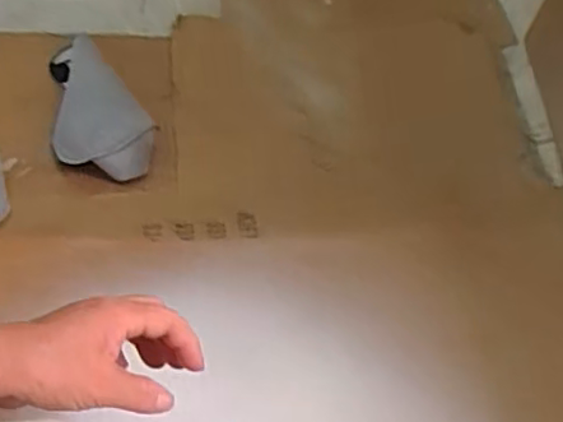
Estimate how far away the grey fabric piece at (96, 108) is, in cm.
97.4
